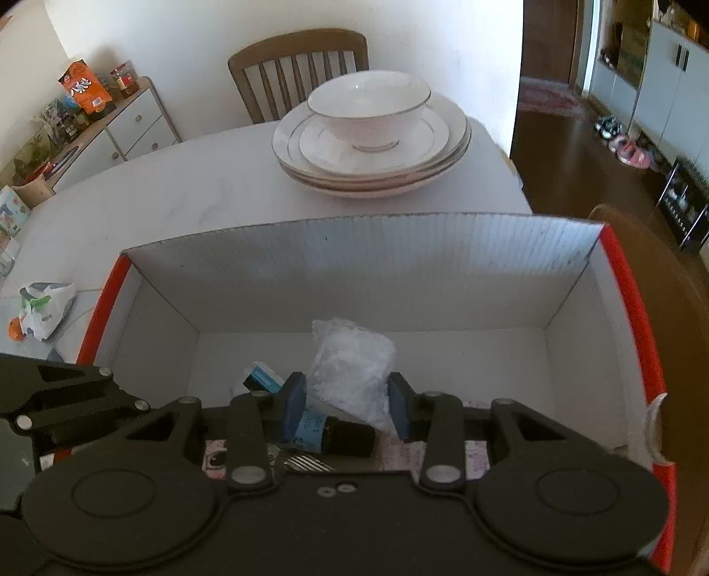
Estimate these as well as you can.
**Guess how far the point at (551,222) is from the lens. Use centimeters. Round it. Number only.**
13

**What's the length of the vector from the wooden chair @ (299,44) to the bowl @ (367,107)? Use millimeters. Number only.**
768

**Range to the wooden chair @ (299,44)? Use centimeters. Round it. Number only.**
74

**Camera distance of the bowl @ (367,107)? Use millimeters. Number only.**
266

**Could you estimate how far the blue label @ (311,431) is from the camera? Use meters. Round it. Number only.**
0.18

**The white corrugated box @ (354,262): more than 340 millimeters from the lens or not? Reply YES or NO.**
NO

